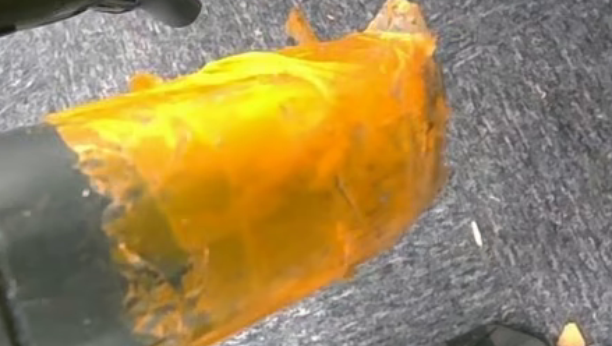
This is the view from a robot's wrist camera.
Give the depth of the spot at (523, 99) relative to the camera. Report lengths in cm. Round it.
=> I'd say 64 cm.
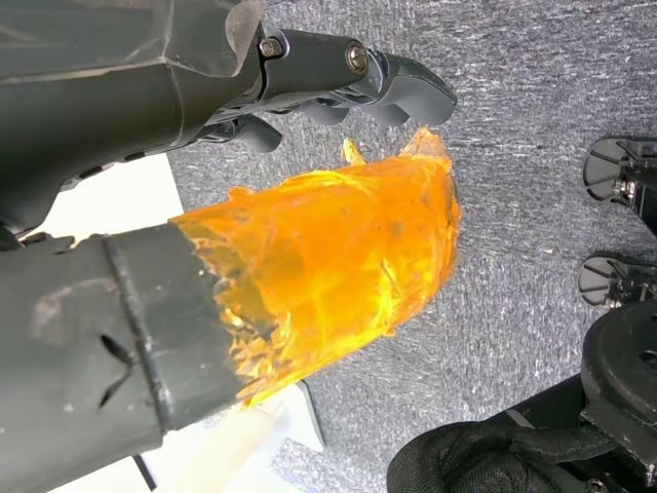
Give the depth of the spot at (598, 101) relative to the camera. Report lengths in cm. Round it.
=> I'd say 66 cm.
